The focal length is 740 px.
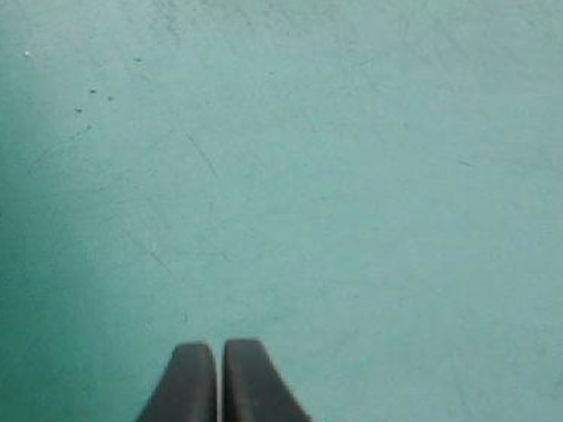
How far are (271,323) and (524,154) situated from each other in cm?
13.9

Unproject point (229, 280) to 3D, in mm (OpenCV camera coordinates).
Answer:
(-22, 29, 309)

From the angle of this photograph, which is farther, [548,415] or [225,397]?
[548,415]

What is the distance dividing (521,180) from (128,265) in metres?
0.17

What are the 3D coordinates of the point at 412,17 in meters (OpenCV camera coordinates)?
(0.067, -0.100, 0.391)

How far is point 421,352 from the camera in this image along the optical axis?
292 mm

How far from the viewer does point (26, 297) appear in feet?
1.00

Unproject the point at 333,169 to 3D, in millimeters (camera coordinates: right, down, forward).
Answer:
(23, -19, 339)

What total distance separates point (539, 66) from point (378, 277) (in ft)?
0.47

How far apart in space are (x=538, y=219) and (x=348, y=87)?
0.11 metres

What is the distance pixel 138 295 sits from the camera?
0.30 meters

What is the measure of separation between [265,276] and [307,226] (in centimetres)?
3.0

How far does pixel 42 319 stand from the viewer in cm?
29.9

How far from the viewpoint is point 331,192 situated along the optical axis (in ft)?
1.09

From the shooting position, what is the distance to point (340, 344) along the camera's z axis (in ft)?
0.96

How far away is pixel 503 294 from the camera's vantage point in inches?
12.03

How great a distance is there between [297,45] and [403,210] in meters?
0.11

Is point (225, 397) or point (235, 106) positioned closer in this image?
point (225, 397)

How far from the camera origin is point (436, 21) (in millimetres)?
389

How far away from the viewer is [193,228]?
0.32 meters

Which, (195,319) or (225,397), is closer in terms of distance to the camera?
(225,397)
